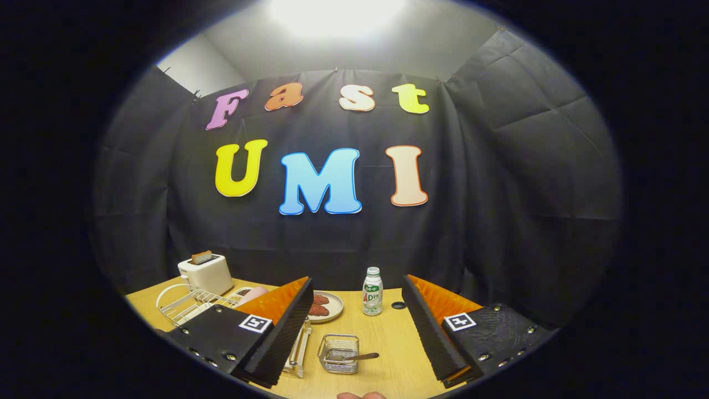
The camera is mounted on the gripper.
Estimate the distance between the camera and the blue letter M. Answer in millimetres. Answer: 720
